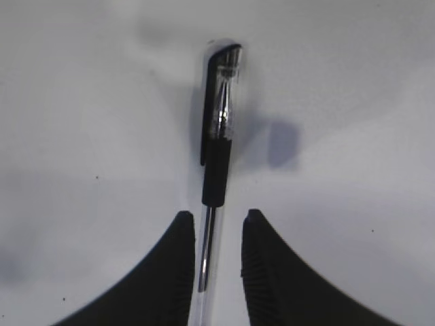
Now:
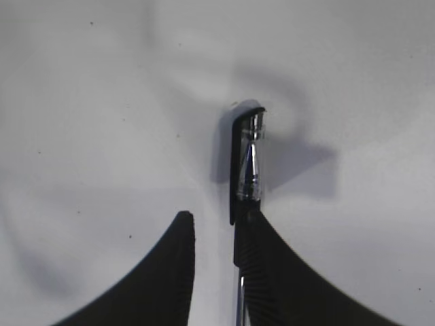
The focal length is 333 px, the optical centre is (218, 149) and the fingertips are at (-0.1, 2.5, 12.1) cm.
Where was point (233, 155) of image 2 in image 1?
[207, 95]
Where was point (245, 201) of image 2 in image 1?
[216, 139]
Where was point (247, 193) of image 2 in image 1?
[219, 132]
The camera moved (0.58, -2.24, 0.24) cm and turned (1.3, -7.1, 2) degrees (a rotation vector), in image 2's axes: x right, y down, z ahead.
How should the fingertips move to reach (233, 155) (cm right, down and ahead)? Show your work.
In image 1: (207, 95)
Lens distortion: small
Without the rotation = (207, 95) rotated by (-1.3, 7.1, -2) degrees = (247, 102)
Parallax in y = 102 - 155 = -53 px
Pixels from centre = 102 - 149 = -47 px
Depth = (focal length * move down - pixels from centre * move ahead) / parallax = (333 * (-2.24) - (-47) * 0.24) / (-53) = (-745.92 - (-11.28)) / (-53) = -734.64 / (-53) = 13.9 cm
Right of the camera = (x - centre x) * depth / focal length = (233 - 218) * 13.9 / 333 = 0.6 cm
Down from the camera = (y - centre y) * depth / focal length = (155 - 149) * 13.9 / 333 = 0.3 cm
From the fingertips = (right, down, depth) - fingertips = (0.6, 0.3, 13.9) - (-0.1, 2.5, 12.1) = (0.7, -2.2, 1.8) cm
Between the fingers? no
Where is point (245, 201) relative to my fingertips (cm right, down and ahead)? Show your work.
In image 1: (216, 139)
Lens distortion: small
Without the rotation = (216, 139) rotated by (-1.3, 7.1, -2) degrees = (257, 146)
Parallax in y = 146 - 201 = -55 px
Pixels from centre = 146 - 149 = -3 px
Depth = (focal length * move down - pixels from centre * move ahead) / parallax = (333 * (-2.24) - (-3) * 0.24) / (-55) = (-745.92 - (-0.72)) / (-55) = -745.2 / (-55) = 13.5 cm
Right of the camera = (x - centre x) * depth / focal length = (245 - 218) * 13.5 / 333 = 1.1 cm
Down from the camera = (y - centre y) * depth / focal length = (201 - 149) * 13.5 / 333 = 2.1 cm
From the fingertips = (right, down, depth) - fingertips = (1.1, 2.1, 13.5) - (-0.1, 2.5, 12.1) = (1.2, -0.4, 1.4) cm
Between the fingers? maybe
